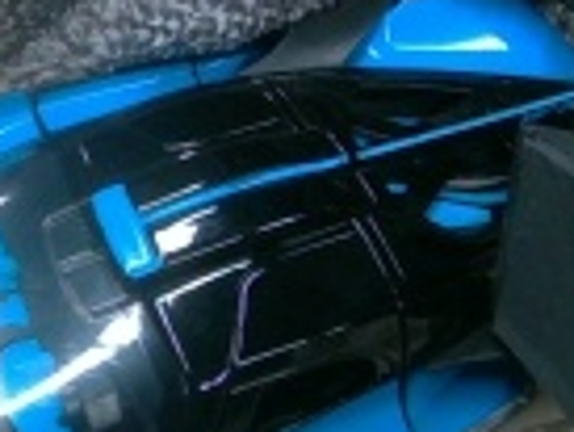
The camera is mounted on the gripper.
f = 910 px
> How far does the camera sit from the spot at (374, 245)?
10.4 centimetres
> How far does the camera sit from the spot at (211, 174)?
10.2 centimetres
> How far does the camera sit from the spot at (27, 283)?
9.7 centimetres
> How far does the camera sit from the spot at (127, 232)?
9.6 centimetres
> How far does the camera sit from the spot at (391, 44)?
13.2 centimetres
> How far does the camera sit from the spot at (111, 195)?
9.9 centimetres
